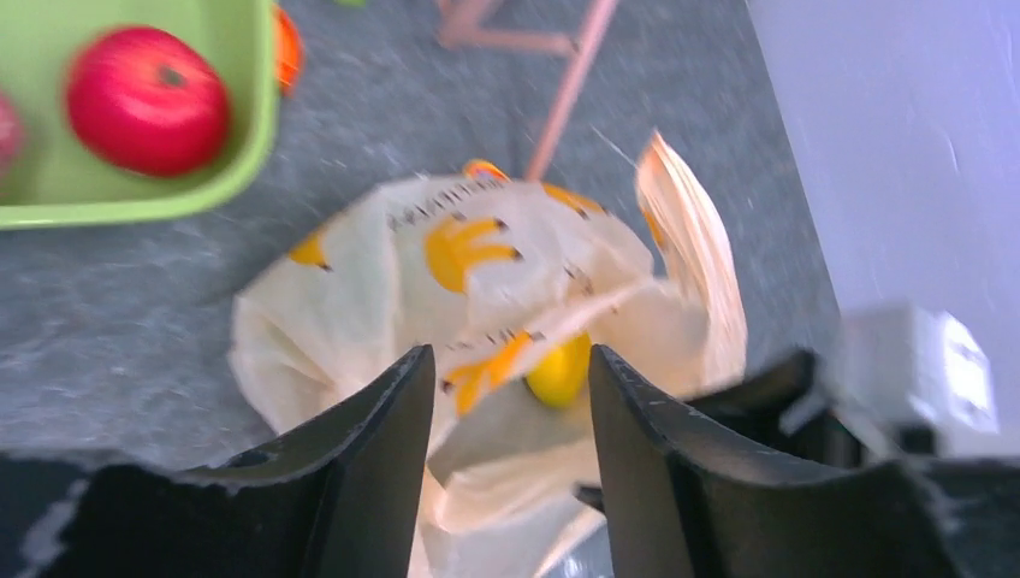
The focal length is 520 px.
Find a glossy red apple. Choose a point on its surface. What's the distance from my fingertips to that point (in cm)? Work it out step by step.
Where the fingertips would meet: at (511, 355), depth ≈ 14.9 cm
Glossy red apple: at (147, 90), depth ≈ 25.4 cm
Ahead = object depth − fingertip depth = 25.4 − 14.9 = 10.5 cm
Right of the fingertips ≈ -18.1 cm
Down from the fingertips ≈ -11.7 cm
Total distance = √(ahead² + right² + down²) = √(10.5² + (-18.1)² + (-11.7)²) = 24.0 cm
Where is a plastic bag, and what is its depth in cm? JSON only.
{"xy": [476, 264], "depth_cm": 29.9}
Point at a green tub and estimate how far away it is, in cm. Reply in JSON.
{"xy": [61, 187], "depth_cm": 28.8}
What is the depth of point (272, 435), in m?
0.320
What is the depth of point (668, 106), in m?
0.619
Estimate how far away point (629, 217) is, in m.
0.538
